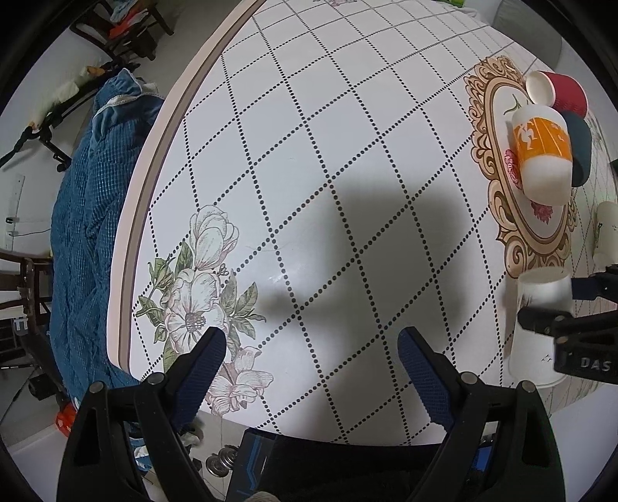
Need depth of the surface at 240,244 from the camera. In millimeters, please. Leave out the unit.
182
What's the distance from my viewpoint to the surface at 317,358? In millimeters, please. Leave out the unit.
175
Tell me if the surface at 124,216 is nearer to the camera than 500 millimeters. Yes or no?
yes
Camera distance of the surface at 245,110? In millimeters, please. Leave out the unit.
185
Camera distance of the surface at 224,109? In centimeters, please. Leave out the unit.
18.6
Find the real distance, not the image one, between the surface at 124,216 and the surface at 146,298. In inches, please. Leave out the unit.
3.6
